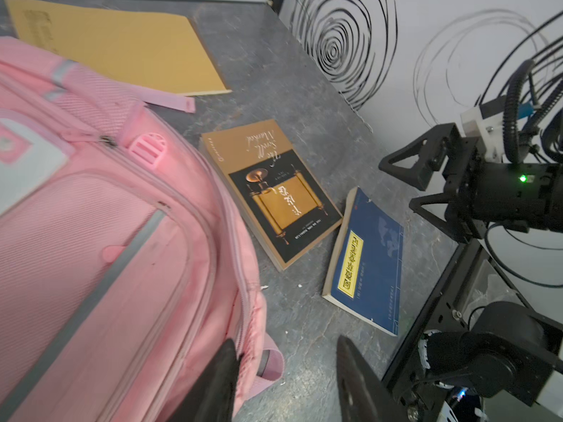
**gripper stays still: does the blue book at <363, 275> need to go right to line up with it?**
No.

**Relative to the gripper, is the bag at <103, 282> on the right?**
No.

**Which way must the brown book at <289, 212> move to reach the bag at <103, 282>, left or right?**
Left.

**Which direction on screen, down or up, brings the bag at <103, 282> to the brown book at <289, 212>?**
Up.

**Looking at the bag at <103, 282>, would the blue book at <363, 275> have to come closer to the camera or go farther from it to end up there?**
Closer.

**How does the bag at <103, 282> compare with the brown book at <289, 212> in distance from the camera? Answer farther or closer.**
Closer.

